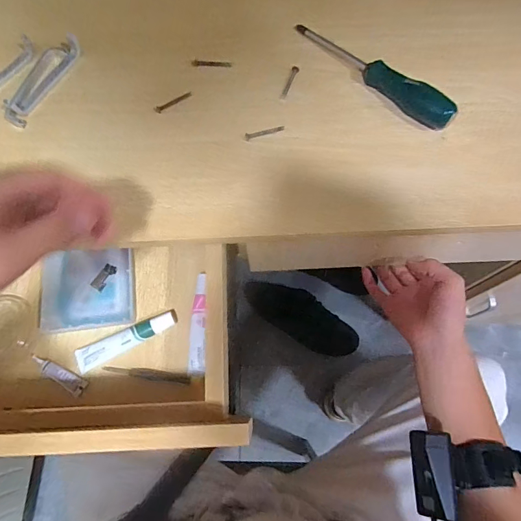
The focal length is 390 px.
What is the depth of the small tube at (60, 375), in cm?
44.2
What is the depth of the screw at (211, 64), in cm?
41.2
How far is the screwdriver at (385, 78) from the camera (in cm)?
39.4
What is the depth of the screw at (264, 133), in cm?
38.4
